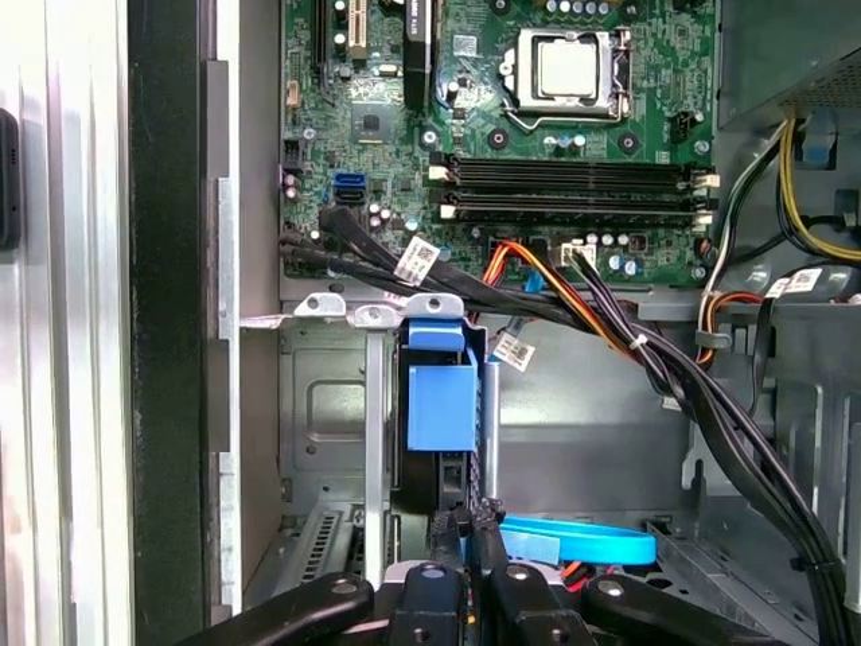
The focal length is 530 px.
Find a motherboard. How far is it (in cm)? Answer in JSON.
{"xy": [471, 124], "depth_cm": 29.9}
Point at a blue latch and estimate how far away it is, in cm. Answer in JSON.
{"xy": [444, 390], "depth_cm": 16.2}
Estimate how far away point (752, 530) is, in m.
0.273
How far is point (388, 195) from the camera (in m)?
0.297
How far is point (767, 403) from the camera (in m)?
0.320
